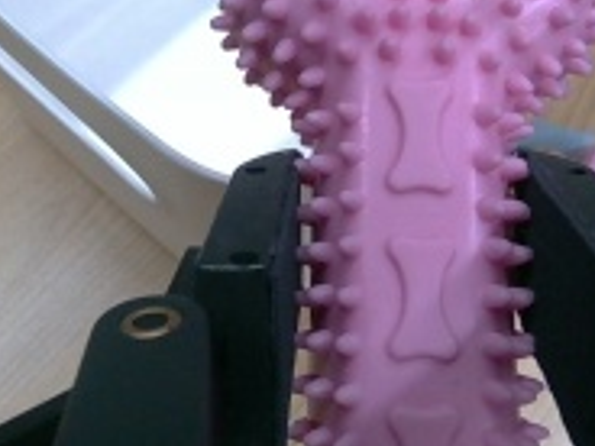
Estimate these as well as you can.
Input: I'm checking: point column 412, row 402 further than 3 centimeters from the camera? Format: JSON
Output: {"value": true}
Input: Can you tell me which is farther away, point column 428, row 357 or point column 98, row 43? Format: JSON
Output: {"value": "point column 98, row 43"}
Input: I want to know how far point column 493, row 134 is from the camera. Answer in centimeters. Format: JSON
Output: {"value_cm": 8.9}
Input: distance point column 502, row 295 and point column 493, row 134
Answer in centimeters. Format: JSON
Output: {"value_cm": 2.1}
